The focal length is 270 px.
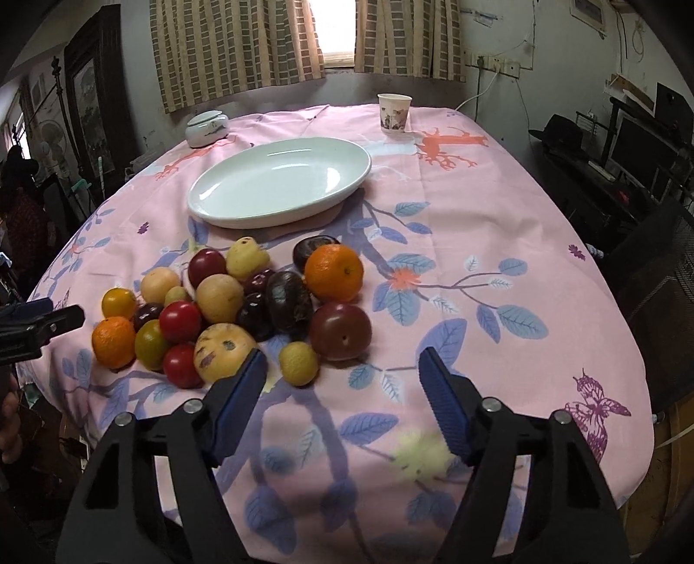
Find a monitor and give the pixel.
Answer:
(642, 148)

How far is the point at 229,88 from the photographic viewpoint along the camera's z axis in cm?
99.4

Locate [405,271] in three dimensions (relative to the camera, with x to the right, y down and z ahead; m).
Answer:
(0.054, -0.011, 0.228)

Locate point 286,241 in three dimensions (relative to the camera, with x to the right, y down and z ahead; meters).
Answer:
(-0.058, -0.044, 0.270)

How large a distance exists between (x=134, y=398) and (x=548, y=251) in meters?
0.40

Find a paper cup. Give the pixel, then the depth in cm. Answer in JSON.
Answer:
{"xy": [394, 113], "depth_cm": 46.6}

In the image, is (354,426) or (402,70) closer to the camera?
(354,426)

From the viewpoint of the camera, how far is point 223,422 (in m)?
0.07

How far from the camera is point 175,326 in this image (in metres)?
0.15

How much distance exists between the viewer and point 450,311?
0.19 meters

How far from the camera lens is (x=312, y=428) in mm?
129

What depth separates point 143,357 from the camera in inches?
6.08

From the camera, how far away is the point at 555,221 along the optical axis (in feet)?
0.85

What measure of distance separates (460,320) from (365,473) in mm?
127

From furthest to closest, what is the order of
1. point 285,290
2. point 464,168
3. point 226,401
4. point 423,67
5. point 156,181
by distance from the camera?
point 423,67, point 156,181, point 464,168, point 285,290, point 226,401

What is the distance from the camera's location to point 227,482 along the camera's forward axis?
0.350ft

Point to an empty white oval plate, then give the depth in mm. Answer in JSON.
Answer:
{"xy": [277, 181], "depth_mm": 361}

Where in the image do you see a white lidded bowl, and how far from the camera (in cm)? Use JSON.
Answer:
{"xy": [206, 128], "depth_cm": 57.2}

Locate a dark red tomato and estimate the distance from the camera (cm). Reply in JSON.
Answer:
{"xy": [340, 332], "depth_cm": 15.9}

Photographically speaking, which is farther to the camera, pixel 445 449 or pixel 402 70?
pixel 402 70

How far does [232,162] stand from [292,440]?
42.2 centimetres

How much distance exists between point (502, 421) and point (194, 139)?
0.83 m
